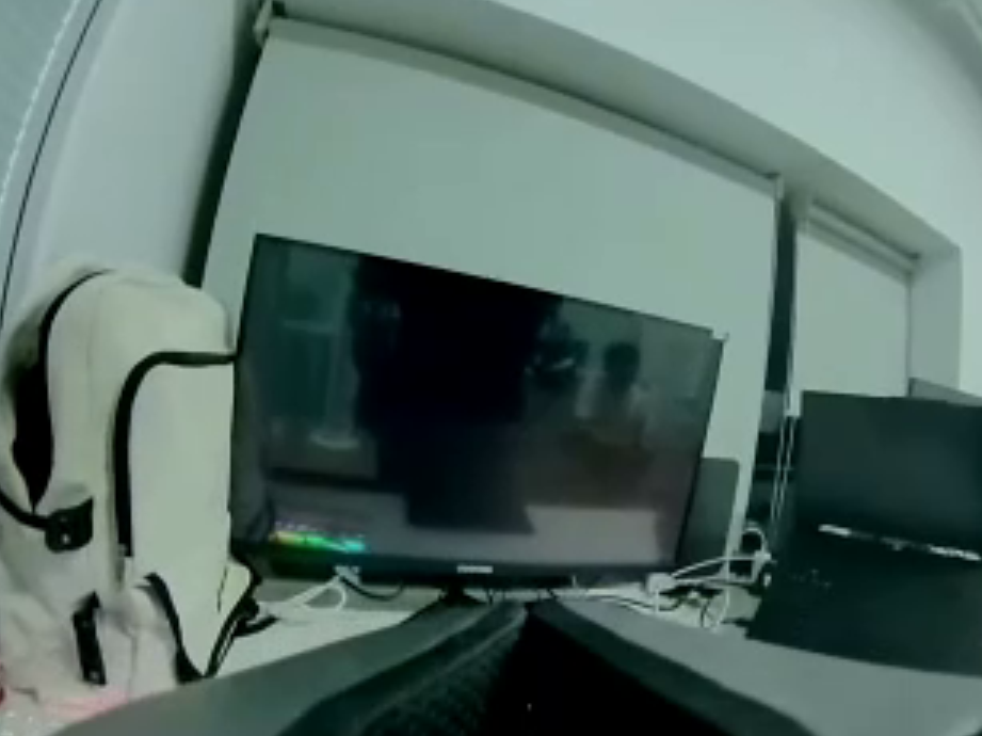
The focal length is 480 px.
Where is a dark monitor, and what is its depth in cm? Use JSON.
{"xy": [436, 424], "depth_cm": 55.9}
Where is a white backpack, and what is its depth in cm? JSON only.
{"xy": [123, 590], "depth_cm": 30.5}
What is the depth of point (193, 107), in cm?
68.3
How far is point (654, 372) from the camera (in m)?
0.640
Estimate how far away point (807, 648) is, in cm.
56.9
